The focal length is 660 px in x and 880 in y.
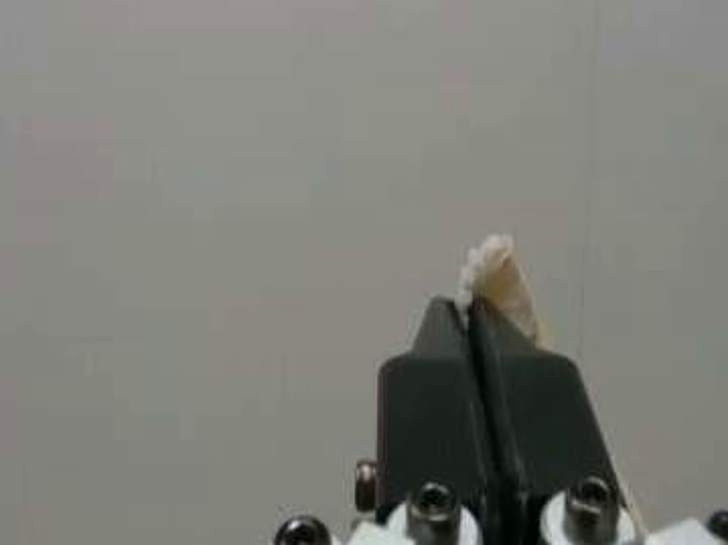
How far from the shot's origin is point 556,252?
73.8cm

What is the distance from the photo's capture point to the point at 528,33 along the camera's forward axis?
0.78 metres

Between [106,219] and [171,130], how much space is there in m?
0.10

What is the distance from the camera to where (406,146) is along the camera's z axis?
0.75 meters

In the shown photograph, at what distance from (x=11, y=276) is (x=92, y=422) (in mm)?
145

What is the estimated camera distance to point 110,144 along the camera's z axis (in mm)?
737

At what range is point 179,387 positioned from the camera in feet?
2.30

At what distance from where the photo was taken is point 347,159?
0.74 metres

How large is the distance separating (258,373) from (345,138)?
0.714 ft

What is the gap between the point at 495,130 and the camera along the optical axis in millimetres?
757

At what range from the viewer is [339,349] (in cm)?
70.9

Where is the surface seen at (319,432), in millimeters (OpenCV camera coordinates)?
(-47, 129, 697)

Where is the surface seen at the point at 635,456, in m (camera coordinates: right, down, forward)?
(0.301, 0.153, 0.701)

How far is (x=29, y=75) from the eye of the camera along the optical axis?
74.6cm

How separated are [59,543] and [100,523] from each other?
0.144ft

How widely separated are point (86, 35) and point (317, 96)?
0.26m

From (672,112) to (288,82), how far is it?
0.45 meters

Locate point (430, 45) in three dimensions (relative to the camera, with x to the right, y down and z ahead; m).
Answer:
(0.078, -0.194, 0.771)
